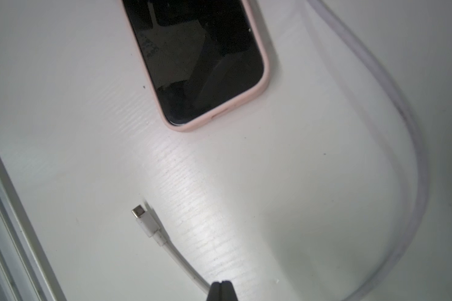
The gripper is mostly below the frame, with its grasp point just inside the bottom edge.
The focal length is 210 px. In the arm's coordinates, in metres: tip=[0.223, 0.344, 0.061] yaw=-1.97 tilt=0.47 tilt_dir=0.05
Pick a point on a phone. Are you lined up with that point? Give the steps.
Phone: at (202, 53)
Spot straight below the gripper: (236, 252)
Offset right in the picture ≈ -0.021 m
Offset up in the picture ≈ 0.125 m
Picture right, in the arm's axes = (cos(yaw), sin(yaw)) = (cos(-1.97), sin(-1.97)) = (-0.389, -0.921)
Picture up, in the arm's axes = (-sin(yaw), cos(yaw)) = (0.921, -0.389)
Move = offset right * picture right + offset up * picture up = -0.021 * (-0.389, -0.921) + 0.125 * (0.921, -0.389) = (0.123, -0.029) m
Target = tip + move = (0.223, 0.344) + (0.123, -0.029) = (0.346, 0.315) m
Distance to move = sqrt(0.123^2 + (-0.029)^2) = 0.126 m
Lined up (within 0.02 m)? 0.126 >= 0.02, so no
